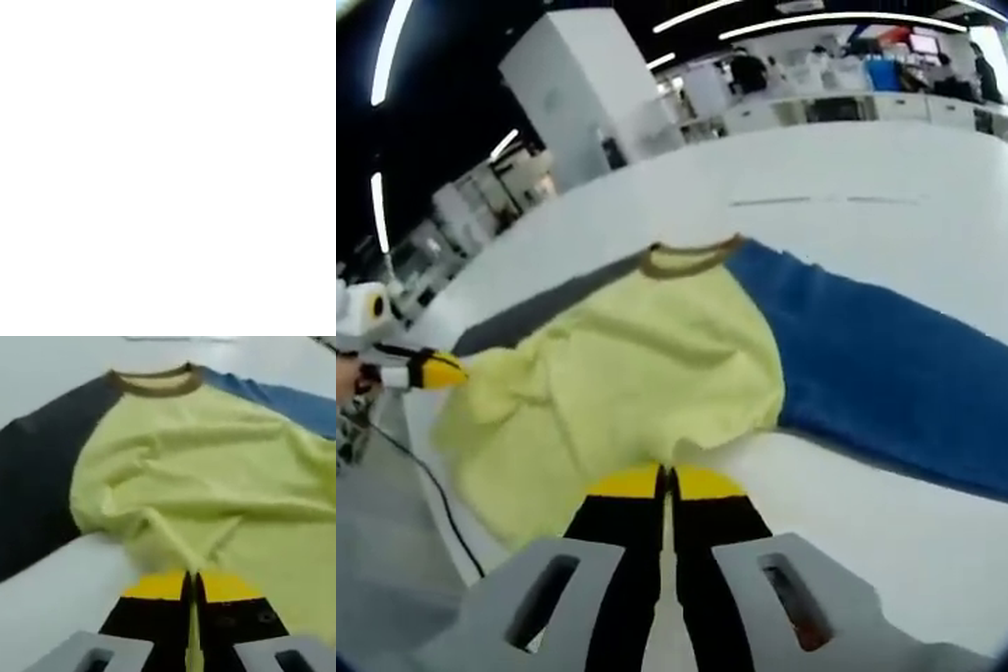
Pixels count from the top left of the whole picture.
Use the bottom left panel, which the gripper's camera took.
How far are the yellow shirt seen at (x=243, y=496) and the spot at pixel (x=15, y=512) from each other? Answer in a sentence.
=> That's roughly 19.1 cm.
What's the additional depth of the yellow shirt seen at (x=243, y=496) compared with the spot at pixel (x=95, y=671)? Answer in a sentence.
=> The yellow shirt seen at (x=243, y=496) is farther by 16.5 cm.
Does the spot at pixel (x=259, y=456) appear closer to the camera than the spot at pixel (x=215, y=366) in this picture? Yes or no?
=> yes
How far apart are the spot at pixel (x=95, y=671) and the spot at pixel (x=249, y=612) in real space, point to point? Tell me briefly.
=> Around 5.3 cm.
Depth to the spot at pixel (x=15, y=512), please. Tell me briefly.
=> About 18.7 cm.
